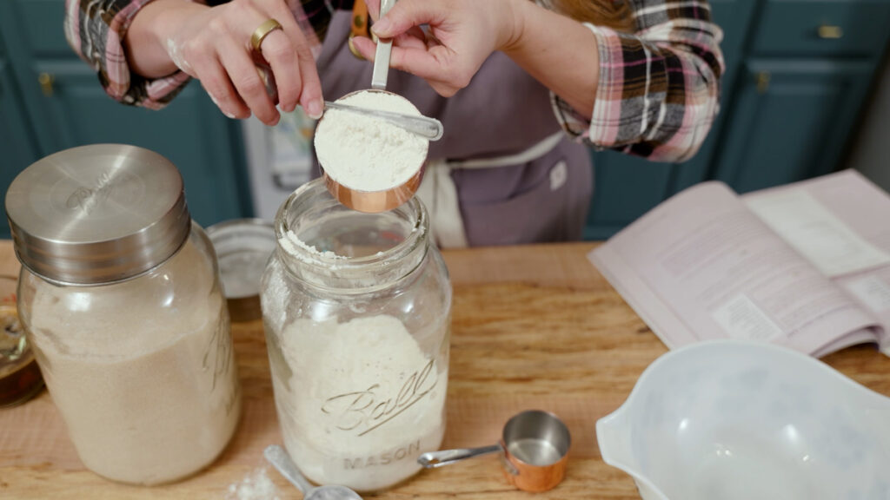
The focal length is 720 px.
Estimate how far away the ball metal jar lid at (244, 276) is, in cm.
87.8
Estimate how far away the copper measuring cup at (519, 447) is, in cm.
73.1
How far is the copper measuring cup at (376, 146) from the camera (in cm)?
57.3
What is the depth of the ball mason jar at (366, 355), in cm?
63.7
